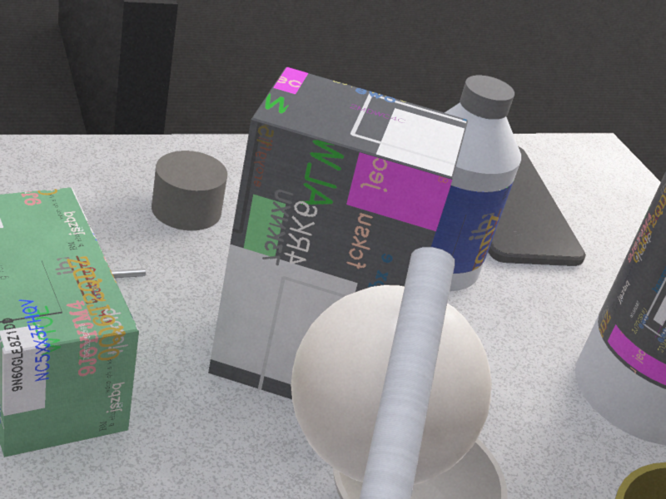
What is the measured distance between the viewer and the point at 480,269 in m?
0.66

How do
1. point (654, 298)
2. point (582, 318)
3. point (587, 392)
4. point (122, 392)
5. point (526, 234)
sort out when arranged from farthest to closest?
1. point (526, 234)
2. point (582, 318)
3. point (587, 392)
4. point (654, 298)
5. point (122, 392)

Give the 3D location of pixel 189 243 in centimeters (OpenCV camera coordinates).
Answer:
(-9.2, -0.4, 63.7)

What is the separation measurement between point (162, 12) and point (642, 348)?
1.25 metres

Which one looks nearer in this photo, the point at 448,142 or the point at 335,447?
the point at 335,447

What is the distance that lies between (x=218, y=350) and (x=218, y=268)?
0.318 feet

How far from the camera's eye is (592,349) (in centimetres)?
58.7

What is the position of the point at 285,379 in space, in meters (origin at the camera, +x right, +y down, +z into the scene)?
(-0.025, 0.070, 0.536)

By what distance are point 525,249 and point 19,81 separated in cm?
173.1

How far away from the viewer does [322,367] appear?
0.27 meters

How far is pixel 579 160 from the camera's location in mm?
827

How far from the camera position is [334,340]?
0.874ft

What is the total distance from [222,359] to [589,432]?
21.3cm

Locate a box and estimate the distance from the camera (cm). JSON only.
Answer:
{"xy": [325, 214], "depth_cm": 47.2}

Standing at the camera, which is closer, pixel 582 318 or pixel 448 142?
pixel 448 142

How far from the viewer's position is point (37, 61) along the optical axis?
2.25 metres

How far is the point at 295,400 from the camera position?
276mm

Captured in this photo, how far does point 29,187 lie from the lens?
2.134ft

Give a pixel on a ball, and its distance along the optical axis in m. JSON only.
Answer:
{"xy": [357, 377], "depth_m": 0.259}
